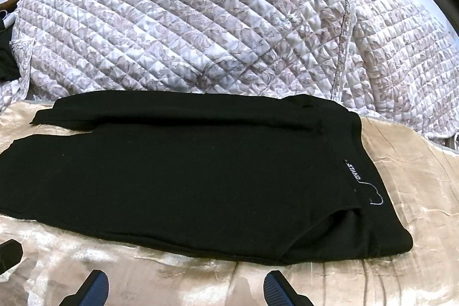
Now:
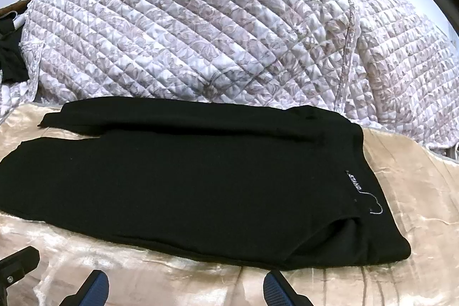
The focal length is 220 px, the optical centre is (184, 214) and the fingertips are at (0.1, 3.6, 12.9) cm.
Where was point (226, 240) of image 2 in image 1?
[220, 234]
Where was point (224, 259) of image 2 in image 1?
[218, 255]
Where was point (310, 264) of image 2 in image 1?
[309, 258]
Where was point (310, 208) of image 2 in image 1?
[308, 199]
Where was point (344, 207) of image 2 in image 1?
[344, 198]
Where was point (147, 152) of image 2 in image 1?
[140, 145]
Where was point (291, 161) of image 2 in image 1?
[288, 150]
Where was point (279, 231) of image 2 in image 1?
[276, 223]
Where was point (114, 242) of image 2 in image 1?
[105, 239]
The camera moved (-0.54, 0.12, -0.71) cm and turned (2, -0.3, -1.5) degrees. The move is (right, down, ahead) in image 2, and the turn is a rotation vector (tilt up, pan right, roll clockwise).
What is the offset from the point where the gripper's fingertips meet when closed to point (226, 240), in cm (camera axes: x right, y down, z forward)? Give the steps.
In image 1: (220, 234)
Lens distortion: small
Without the rotation = (220, 234) rotated by (-2, 0.3, 1.5) degrees = (221, 243)
Shift in x = 221 - 226 = -5 px, too small to triangulate
Depth ≈ 16.5 cm
Right of the camera = (x - centre x) × depth / focal length = (226 - 184) × 16.5 / 220 = 3.1 cm
Down from the camera = (y - centre y) × depth / focal length = (240 - 214) × 16.5 / 220 = 1.9 cm
From the fingertips = (right, down, depth) - fingertips = (3.1, 1.9, 16.5) - (0.1, 3.6, 12.9) = (3.0, -1.7, 3.6) cm
Is that point where the fingertips would close? no
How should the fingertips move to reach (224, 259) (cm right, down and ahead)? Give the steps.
In image 1: (218, 255)
Lens distortion: small
Without the rotation = (218, 255) rotated by (-2, 0.3, 1.5) degrees = (218, 264)
Shift in x = 218 - 224 = -6 px, too small to triangulate
Depth ≈ 15.7 cm
Right of the camera ≈ 3.0 cm
Down from the camera ≈ 3.3 cm
From the fingertips = (right, down, depth) - fingertips = (3.0, 3.3, 15.7) - (0.1, 3.6, 12.9) = (2.9, -0.3, 2.8) cm
Is that point where the fingertips would close? no
